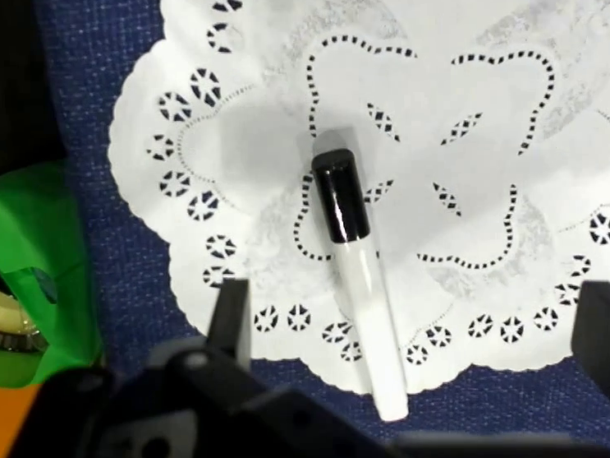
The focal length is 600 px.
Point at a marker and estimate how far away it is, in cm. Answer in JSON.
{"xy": [363, 291], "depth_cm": 26.4}
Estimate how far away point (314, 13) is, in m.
0.22
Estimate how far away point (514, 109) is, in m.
0.25
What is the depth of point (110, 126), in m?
0.23
